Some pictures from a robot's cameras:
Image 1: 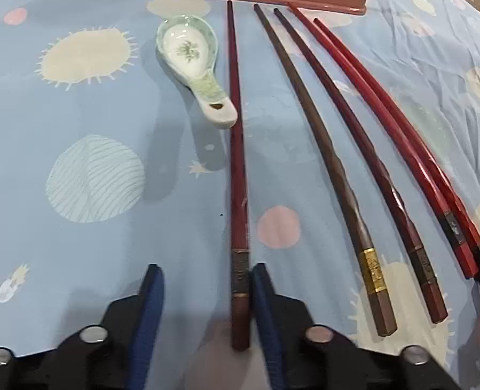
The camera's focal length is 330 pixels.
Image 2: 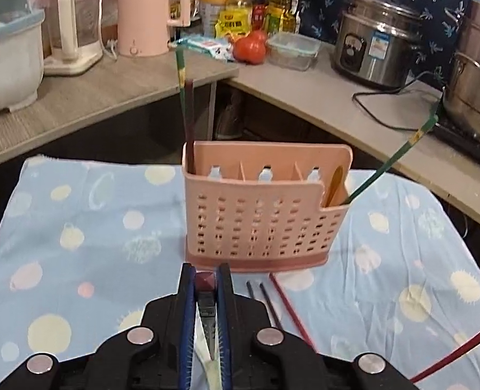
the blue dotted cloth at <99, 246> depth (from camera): 39.4 centimetres.
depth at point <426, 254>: 43.9 centimetres.
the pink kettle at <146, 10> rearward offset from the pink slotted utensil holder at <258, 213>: 37.1 centimetres.
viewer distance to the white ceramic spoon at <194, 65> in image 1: 18.3 centimetres.
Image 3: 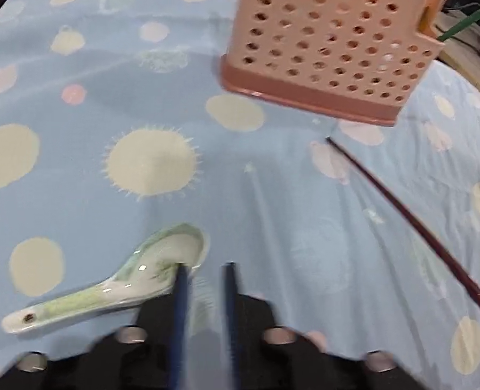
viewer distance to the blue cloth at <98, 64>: 25.5 centimetres.
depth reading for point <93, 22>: 27.9 centimetres.
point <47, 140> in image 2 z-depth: 49.1 centimetres.
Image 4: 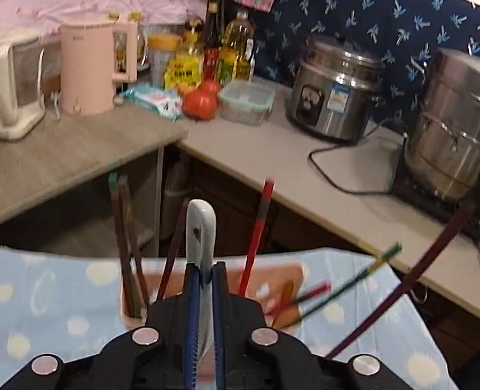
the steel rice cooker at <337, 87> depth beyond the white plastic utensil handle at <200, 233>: 68.2 centimetres.
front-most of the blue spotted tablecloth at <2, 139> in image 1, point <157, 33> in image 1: The blue spotted tablecloth at <2, 139> in image 1.
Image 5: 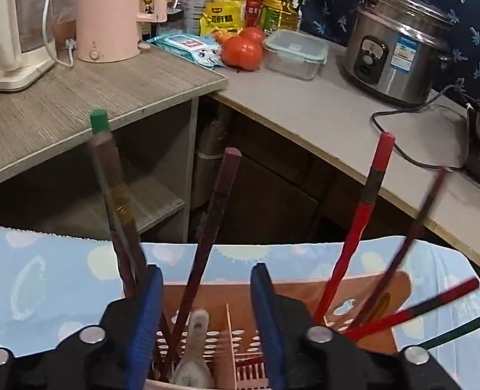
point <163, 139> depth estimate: 76.6 centimetres.
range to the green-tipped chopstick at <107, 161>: 12.6 centimetres.
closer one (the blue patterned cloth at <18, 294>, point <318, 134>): The blue patterned cloth at <18, 294>.
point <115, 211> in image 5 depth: 13.3 centimetres.
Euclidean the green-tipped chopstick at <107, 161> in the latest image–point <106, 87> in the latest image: 46.3 centimetres.
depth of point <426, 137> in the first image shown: 19.0 centimetres.
